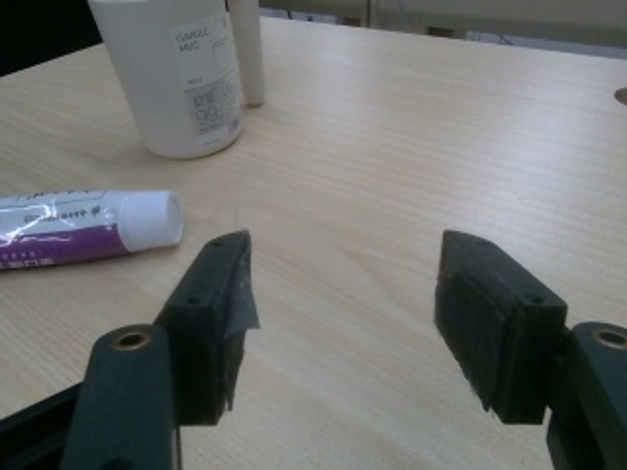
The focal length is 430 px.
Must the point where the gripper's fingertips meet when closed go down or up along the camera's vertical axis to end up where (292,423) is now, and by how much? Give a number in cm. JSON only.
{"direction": "down", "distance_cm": 5.4}

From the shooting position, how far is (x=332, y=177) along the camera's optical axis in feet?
0.822

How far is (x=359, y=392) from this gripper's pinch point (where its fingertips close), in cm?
5.9

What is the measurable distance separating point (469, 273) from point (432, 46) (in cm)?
38.9

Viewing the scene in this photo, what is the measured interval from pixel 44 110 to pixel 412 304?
1.114 ft

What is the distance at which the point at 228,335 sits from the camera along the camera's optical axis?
0.079 meters

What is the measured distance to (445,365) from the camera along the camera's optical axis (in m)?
0.154

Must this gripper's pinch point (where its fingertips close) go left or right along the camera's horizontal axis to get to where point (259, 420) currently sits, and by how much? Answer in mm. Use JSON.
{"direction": "left", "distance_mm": 25}

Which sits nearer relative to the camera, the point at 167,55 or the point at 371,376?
the point at 371,376

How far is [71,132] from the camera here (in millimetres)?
314

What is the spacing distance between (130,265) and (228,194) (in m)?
0.067

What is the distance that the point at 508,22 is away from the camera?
1.433 meters

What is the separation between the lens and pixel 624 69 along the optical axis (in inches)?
13.39

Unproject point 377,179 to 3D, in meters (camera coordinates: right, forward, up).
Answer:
(0.037, 0.247, 0.032)

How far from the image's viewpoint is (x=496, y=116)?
29.6 cm

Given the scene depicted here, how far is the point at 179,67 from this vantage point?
23.3 cm

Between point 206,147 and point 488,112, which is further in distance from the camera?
point 488,112

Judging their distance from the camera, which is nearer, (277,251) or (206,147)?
(277,251)

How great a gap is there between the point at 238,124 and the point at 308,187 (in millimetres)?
76

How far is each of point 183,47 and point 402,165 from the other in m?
0.140

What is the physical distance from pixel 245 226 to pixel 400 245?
0.079m

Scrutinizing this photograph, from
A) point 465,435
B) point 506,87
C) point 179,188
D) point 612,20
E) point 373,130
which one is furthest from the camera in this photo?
point 612,20

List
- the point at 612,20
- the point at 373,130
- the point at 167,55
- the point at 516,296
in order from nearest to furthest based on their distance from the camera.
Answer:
the point at 516,296, the point at 167,55, the point at 373,130, the point at 612,20

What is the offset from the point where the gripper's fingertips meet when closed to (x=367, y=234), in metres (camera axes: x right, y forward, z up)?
(0.020, 0.098, 0.009)

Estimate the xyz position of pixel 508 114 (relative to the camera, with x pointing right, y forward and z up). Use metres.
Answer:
(0.135, 0.297, 0.084)

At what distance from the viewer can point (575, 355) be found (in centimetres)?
6.6

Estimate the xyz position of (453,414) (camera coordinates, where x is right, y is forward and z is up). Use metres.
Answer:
(0.046, 0.140, -0.059)
